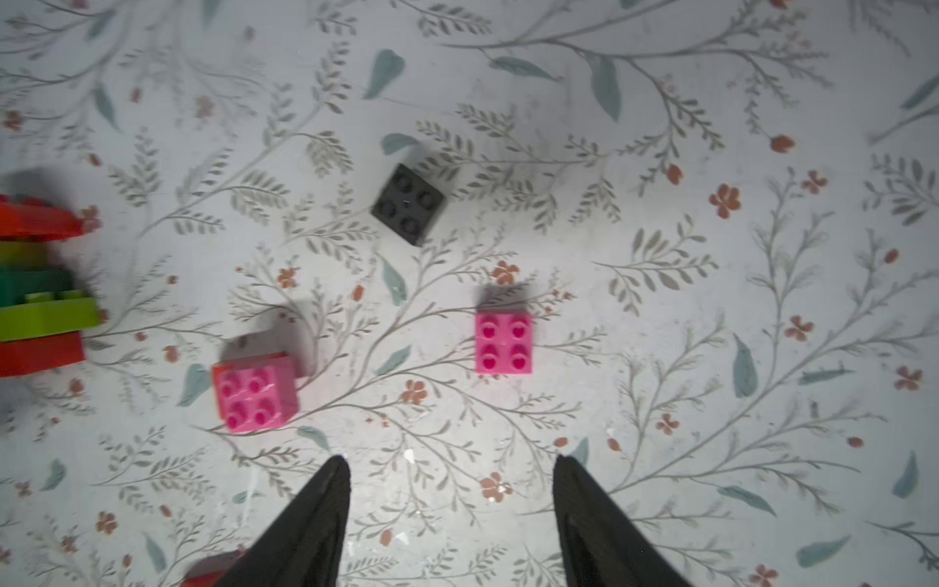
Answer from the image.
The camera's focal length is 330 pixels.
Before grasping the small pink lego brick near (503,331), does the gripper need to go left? Nope
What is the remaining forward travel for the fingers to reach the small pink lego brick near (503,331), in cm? 9
